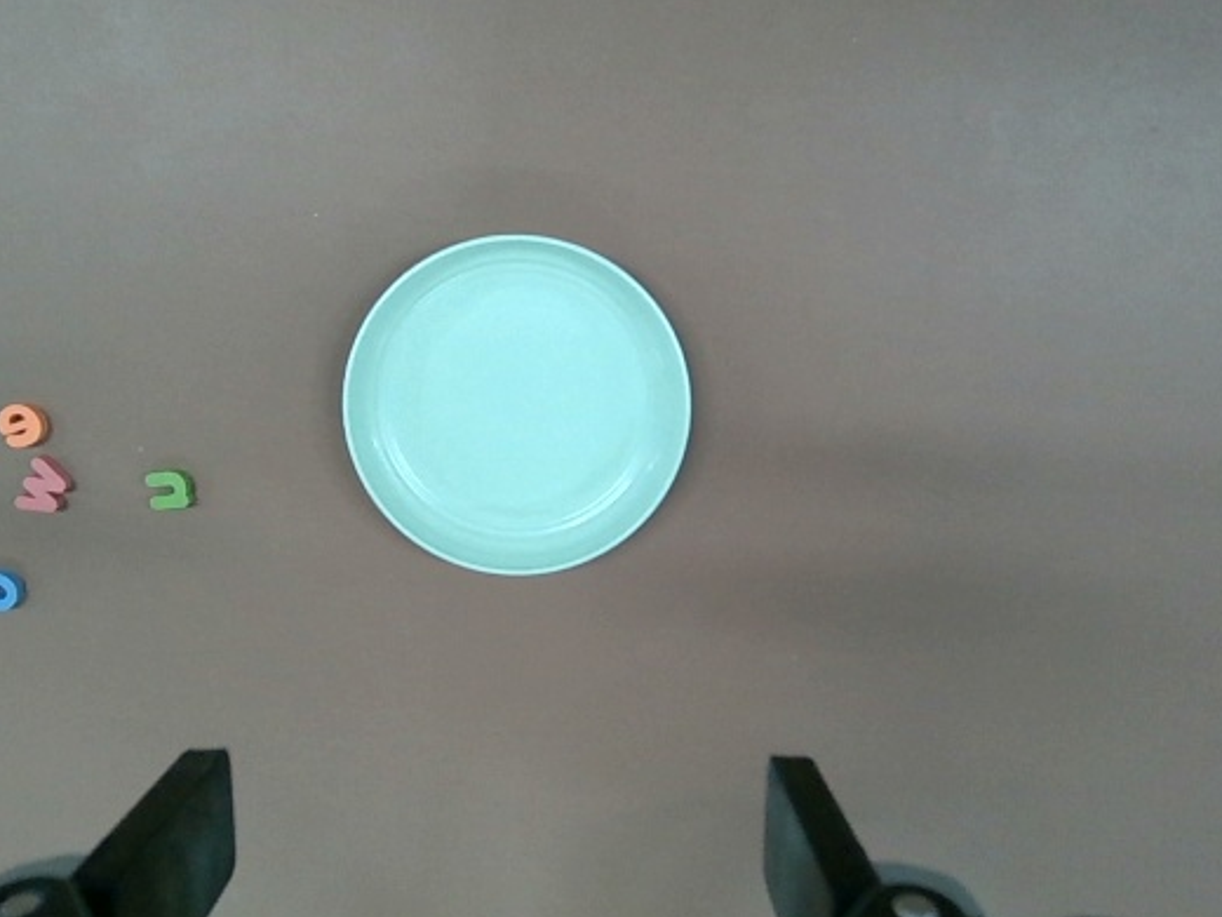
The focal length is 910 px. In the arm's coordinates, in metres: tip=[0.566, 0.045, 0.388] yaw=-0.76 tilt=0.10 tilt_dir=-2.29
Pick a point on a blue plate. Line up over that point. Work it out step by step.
Blue plate: at (518, 393)
Going straight down, the gripper lands at: (539, 409)
Offset right in the picture ≈ -0.012 m
Offset up in the picture ≈ 0.010 m
Picture right, in the arm's axes = (cos(yaw), sin(yaw)) = (cos(-0.76), sin(-0.76)) = (0.725, -0.689)
Picture up, in the arm's axes = (-sin(yaw), cos(yaw)) = (0.689, 0.725)
Move = offset right × picture right + offset up × picture up = -0.012 × (0.725, -0.689) + 0.010 × (0.689, 0.725) = (-0.002, 0.016) m
New position = tip + move = (0.566, 0.045) + (-0.002, 0.016) = (0.564, 0.061) m
Distance to move = √((-0.002)² + 0.016²) = 0.016 m
Already lined up (within 0.02 m)? 0.016 < 0.02, so yes
